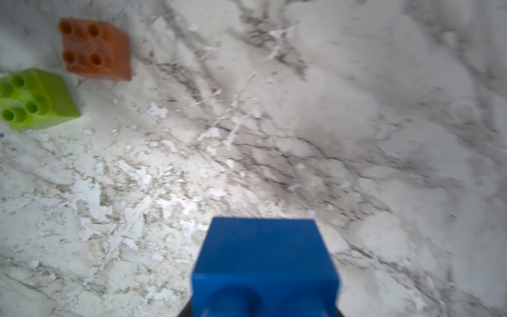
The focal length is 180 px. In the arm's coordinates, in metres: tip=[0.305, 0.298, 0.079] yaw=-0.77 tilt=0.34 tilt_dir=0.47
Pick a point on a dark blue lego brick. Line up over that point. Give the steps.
Dark blue lego brick: pixel (264, 266)
Where the gripper would land: (247, 203)
Offset right in the picture ≈ -0.001 m
Offset up in the picture ≈ 0.023 m (measured in the arm's xy plane; from this camera angle, the point appears below the landing spot)
Picture right, in the arm's axes = (cos(yaw), sin(yaw)) = (cos(-0.77), sin(-0.77)) = (0.718, -0.696)
Picture up, in the arm's axes = (-sin(yaw), cos(yaw)) = (0.696, 0.718)
Move = offset right * picture right + offset up * picture up = -0.001 * (0.718, -0.696) + 0.023 * (0.696, 0.718) = (0.015, 0.017) m
Target = tip + move = (0.305, 0.298) + (0.015, 0.017) = (0.320, 0.315) m
Distance to move = sqrt(0.015^2 + 0.017^2) = 0.023 m
Lined up before moving (within 0.02 m)? 0.023 >= 0.02, so no
